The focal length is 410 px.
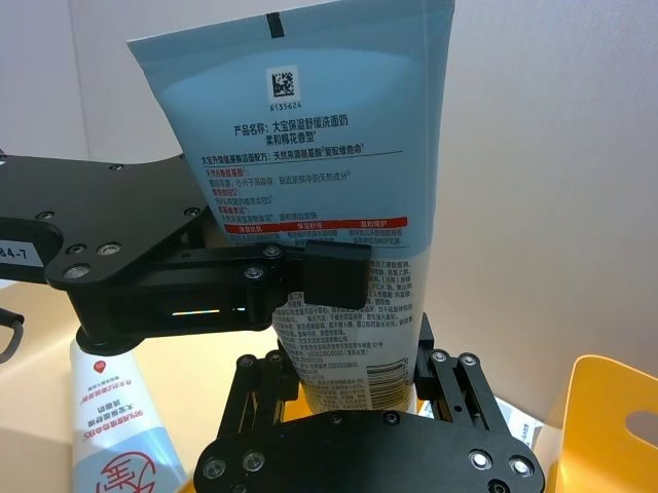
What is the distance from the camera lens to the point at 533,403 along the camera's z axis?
0.420 m

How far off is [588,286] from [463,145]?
16.6 centimetres

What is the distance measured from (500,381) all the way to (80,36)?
738 mm

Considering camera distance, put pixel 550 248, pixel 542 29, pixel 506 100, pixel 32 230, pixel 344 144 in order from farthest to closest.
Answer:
pixel 550 248 > pixel 506 100 > pixel 542 29 > pixel 32 230 > pixel 344 144

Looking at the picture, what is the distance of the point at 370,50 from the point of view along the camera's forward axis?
0.075 m

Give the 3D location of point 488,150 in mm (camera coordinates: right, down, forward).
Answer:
(140, -85, 356)

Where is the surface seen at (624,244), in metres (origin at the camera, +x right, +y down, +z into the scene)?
(0.240, -0.001, 0.327)

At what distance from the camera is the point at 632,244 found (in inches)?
12.76

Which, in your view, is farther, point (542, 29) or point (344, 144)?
point (542, 29)

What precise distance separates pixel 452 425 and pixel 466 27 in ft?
1.074

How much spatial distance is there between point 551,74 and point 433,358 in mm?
276

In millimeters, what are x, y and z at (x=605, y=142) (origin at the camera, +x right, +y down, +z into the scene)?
(212, -81, 309)

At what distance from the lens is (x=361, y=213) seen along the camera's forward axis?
96 millimetres

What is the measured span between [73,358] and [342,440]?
341 millimetres

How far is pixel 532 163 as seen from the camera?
34.2cm

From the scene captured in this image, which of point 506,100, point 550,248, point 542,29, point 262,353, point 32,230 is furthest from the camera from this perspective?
point 262,353

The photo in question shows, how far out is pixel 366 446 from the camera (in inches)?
4.33

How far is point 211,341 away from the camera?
436 mm

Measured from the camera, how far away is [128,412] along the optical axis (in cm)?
31.8

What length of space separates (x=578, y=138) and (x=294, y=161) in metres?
0.314

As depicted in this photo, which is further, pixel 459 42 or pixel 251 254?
pixel 459 42

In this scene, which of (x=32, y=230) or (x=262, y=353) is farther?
(x=262, y=353)

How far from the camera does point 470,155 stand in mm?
366
